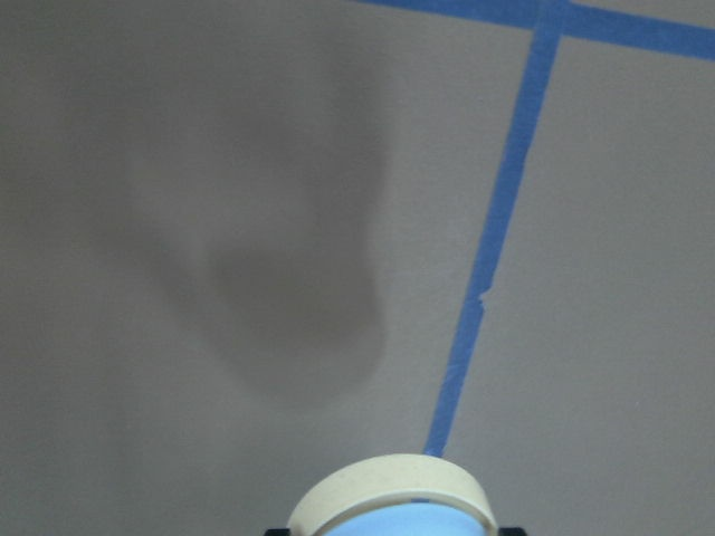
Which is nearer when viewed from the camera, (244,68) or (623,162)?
(244,68)

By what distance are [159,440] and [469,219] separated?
16.4 centimetres

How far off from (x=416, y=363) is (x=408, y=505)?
0.10m

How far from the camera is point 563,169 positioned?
0.638ft

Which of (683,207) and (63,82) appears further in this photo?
(683,207)

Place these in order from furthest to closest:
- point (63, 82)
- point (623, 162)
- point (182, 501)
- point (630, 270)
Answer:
point (182, 501) → point (630, 270) → point (623, 162) → point (63, 82)

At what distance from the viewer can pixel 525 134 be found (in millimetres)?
188

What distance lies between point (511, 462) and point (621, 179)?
143 mm

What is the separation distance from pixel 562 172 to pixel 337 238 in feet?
0.29

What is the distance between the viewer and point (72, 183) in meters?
0.18

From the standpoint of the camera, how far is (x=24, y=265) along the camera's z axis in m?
0.19

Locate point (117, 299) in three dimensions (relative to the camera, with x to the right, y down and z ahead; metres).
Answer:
(-0.092, 0.011, 0.200)

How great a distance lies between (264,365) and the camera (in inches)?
8.58

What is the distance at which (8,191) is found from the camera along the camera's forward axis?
0.591 feet

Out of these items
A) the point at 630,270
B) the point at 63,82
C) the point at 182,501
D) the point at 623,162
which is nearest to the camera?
the point at 63,82

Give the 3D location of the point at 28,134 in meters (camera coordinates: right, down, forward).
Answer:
(-0.110, -0.045, 0.173)

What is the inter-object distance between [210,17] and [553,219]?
143mm

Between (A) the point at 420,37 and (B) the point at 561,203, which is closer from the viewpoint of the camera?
(A) the point at 420,37

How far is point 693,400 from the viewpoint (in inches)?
9.78

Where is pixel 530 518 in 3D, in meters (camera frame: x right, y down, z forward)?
(0.090, 0.130, 0.271)

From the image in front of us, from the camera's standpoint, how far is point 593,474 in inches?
10.32

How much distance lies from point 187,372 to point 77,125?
103 mm

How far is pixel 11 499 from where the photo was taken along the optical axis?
234 millimetres
